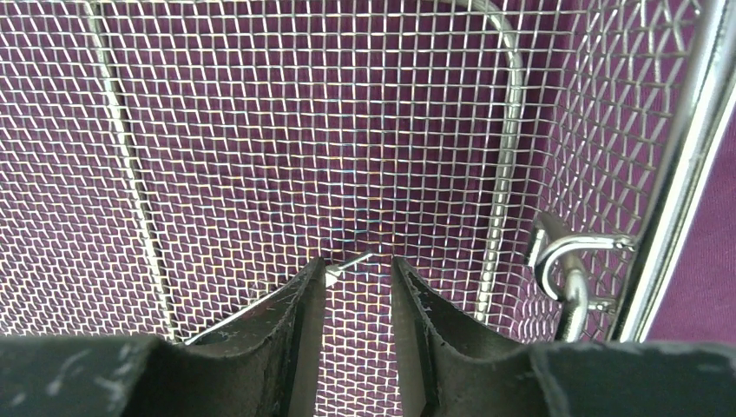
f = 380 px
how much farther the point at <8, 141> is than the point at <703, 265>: 1.1 in
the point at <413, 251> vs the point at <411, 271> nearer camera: The point at <411, 271>
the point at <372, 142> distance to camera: 5.5 in
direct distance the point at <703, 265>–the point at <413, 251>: 4.1 in
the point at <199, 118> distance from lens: 5.7 in
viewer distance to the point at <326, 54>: 5.1 in
